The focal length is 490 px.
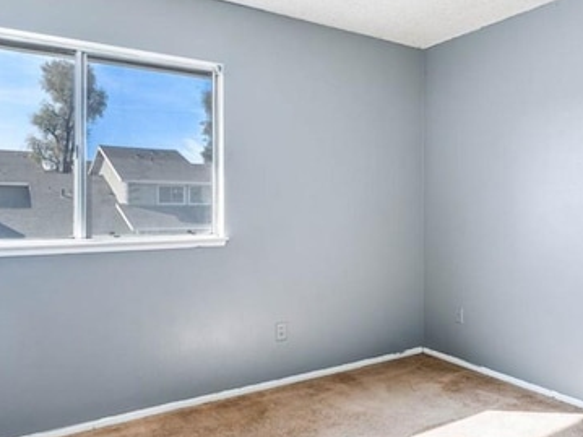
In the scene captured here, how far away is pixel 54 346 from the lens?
9.12 ft

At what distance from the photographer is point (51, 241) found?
279 cm

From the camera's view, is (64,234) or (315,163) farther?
(315,163)

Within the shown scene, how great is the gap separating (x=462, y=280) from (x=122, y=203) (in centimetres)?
234

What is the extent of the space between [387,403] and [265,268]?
1135mm

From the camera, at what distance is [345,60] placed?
355 cm

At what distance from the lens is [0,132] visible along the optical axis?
2.73 meters

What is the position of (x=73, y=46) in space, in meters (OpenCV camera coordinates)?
(-1.12, -0.92, 2.81)

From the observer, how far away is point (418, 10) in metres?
3.10

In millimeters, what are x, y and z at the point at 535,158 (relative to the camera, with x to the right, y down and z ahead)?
(1572, -389, 2966)

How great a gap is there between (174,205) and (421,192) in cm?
191

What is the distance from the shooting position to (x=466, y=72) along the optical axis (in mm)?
3457

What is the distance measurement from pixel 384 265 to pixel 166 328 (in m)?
1.61

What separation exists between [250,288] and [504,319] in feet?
5.60

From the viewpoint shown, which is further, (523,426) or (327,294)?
(327,294)

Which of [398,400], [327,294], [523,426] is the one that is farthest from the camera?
[327,294]

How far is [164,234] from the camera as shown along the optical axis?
3091mm

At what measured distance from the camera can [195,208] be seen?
125 inches

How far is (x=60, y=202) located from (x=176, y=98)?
870 millimetres

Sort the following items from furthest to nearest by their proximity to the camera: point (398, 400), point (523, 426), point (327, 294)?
point (327, 294) > point (398, 400) > point (523, 426)

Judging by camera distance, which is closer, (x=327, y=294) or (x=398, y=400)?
(x=398, y=400)

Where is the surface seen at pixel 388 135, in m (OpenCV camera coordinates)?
(0.77, -0.65, 3.74)

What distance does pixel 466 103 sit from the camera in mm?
3462
